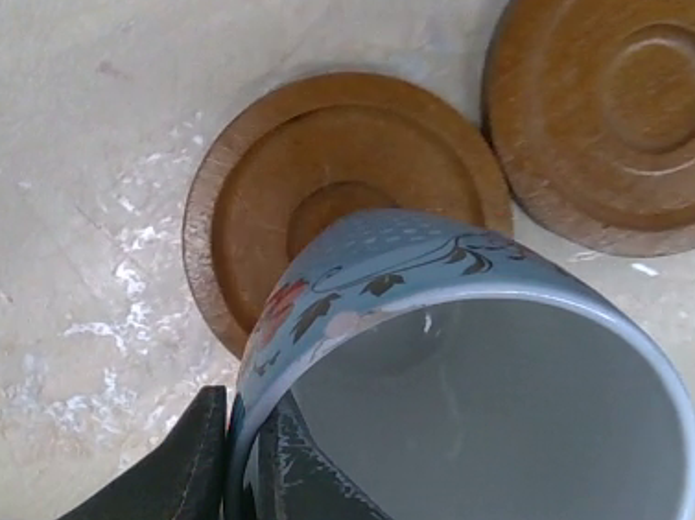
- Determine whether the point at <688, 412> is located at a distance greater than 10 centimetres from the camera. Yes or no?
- yes
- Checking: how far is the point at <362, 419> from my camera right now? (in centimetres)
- About 19.4 centimetres.
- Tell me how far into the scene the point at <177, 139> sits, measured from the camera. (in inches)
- Looks like 9.4 inches.
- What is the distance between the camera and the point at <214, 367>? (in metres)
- 0.257 metres or so.
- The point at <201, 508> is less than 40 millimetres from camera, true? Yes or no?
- no
